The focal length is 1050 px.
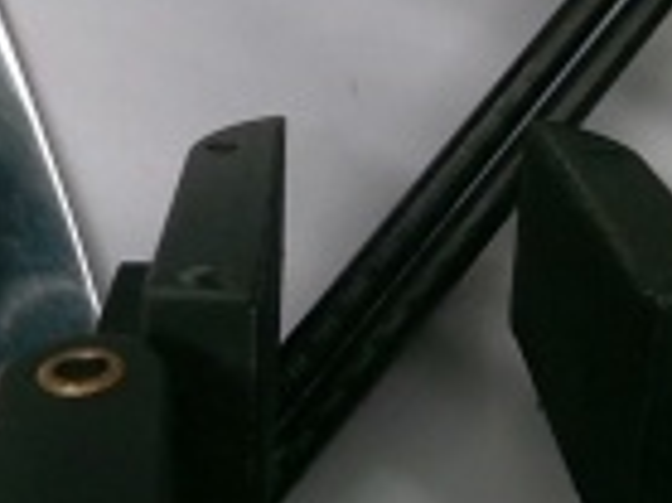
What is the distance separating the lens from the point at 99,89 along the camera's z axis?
0.126 metres

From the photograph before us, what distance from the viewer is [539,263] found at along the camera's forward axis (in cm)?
9.0

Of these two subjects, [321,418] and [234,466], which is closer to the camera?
[234,466]

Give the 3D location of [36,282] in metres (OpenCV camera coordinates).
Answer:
(-0.033, 0.003, 0.116)

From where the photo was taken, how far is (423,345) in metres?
0.108

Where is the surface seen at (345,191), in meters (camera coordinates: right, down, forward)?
(0.001, -0.007, 0.123)

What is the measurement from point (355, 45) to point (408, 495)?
0.052m

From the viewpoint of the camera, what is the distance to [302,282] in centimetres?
11.0

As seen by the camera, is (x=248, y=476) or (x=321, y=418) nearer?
(x=248, y=476)

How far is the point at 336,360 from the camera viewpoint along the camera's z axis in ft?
0.329

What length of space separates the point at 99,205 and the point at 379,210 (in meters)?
0.033

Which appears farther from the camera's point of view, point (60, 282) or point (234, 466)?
point (60, 282)

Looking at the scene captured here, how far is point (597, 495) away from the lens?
0.267 feet

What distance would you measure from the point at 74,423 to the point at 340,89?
71mm

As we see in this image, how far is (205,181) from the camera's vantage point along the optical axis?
8.3 centimetres

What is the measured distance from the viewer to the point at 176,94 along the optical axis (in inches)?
4.96

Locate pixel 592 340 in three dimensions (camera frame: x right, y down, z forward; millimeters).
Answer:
(19, 6, 80)

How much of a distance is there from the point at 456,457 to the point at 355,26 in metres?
0.052

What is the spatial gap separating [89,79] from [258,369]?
0.220ft

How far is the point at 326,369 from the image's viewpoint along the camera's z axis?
100 mm

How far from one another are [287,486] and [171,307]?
0.047 metres
